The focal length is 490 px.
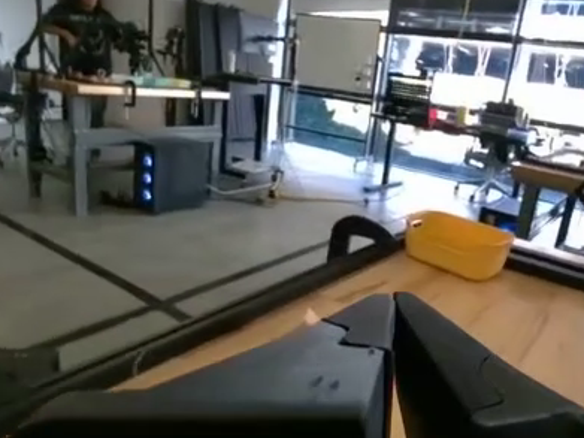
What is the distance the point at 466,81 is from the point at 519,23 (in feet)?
2.058

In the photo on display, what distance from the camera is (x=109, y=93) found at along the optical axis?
3.240 meters

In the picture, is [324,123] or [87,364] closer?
[87,364]

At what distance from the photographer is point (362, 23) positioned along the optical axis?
455.5 centimetres

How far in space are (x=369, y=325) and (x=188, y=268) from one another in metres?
2.736

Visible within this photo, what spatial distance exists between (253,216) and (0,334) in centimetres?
205.6

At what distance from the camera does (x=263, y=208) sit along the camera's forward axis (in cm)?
399.4

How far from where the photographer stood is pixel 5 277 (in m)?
2.442

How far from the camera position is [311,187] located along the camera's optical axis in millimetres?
4621

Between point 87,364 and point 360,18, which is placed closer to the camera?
point 87,364

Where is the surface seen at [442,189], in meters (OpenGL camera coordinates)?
(1.490, 0.295, -4.652)

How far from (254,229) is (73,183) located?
1.223 metres

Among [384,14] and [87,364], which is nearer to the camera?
[87,364]

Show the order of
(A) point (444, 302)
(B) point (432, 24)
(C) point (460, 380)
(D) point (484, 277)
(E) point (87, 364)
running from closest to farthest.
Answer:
(C) point (460, 380), (E) point (87, 364), (A) point (444, 302), (D) point (484, 277), (B) point (432, 24)

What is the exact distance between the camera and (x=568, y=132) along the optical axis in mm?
3784

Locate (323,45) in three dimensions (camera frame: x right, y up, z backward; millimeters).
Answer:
(319, 1704, -4795)

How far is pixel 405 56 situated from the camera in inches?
176.84

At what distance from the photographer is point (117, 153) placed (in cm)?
374.3

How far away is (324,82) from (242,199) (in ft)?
5.126

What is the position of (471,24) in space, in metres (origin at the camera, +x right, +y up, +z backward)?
(1.588, 1.722, -4.165)

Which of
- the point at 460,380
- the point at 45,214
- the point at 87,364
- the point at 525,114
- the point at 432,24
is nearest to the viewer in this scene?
the point at 460,380

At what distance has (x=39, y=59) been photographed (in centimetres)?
371.6

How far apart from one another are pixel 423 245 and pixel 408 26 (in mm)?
4261
